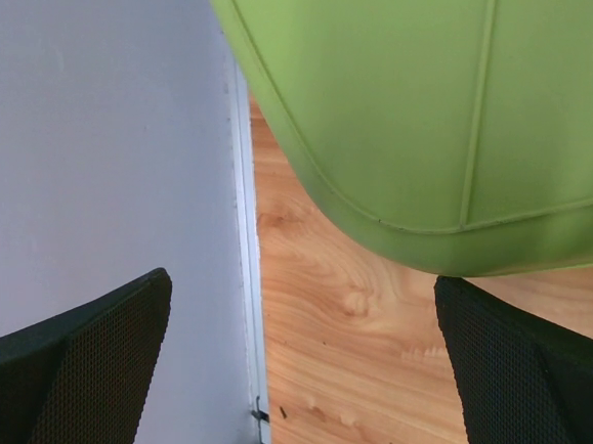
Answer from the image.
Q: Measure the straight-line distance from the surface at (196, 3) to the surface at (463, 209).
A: 239 mm
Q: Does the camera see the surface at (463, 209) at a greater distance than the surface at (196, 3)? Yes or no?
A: no
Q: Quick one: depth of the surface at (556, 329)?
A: 93 mm
